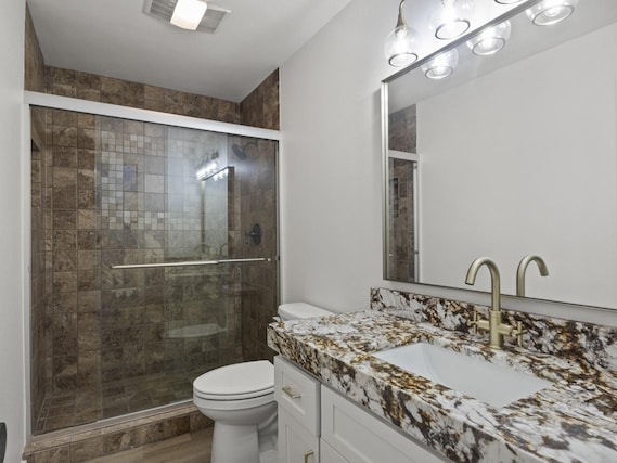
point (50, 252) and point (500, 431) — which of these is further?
point (50, 252)

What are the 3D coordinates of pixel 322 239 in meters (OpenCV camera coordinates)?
(0.08, 0.05, 2.15)

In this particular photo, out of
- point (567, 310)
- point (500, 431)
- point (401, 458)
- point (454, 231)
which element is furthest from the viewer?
point (454, 231)

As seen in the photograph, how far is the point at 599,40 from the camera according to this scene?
3.22 feet

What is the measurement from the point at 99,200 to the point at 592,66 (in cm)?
232

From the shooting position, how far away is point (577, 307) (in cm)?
103

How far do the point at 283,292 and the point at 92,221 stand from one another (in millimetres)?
1348

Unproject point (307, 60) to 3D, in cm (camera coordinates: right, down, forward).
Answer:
(-1, -111, 228)

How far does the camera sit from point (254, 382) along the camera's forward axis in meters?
1.78

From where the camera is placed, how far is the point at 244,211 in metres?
2.51

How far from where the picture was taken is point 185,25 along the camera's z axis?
6.46 ft

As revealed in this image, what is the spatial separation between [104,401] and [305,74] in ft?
7.85

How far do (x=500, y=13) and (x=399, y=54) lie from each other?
0.35 meters

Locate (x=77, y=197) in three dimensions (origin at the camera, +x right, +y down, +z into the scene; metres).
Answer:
(-1.61, -0.23, 2.38)

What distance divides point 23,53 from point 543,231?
2.45m

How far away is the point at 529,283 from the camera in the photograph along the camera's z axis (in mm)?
1129

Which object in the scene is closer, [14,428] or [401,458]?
[401,458]

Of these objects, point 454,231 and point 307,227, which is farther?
point 307,227

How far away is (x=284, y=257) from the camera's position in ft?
8.51

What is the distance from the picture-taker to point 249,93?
3.14 meters

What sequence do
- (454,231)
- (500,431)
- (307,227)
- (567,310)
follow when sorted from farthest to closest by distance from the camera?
(307,227) > (454,231) > (567,310) > (500,431)

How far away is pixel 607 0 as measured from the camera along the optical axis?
976mm

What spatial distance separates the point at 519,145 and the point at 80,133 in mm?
2360
